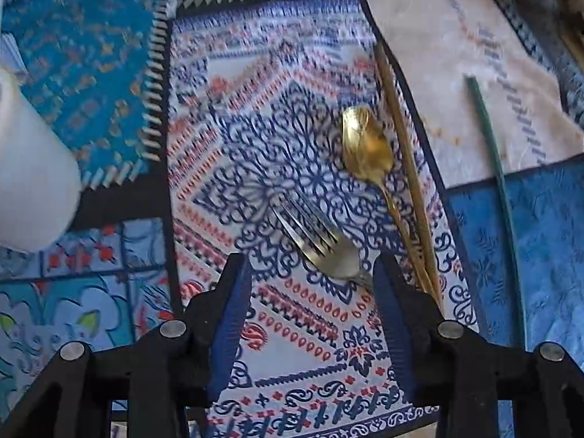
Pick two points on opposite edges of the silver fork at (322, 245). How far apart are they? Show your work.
Physical span ≈ 2.5 cm
Edge pixels: (308, 260), (338, 229)
Apparent span = sqrt((338 - 308)^2 + (260 - 229)^2) = 43 px
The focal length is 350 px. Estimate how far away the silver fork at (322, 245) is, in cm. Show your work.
Distance = focal length * physical span / apparent span = 350 * 2.5 / 43 = 20.3 cm
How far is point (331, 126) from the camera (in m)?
0.23
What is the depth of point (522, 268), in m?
0.20
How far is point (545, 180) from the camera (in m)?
0.23
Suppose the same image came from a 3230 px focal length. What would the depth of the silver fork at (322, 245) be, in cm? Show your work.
Distance = focal length * physical span / apparent span = 3230 * 2.5 / 43 = 187.8 cm
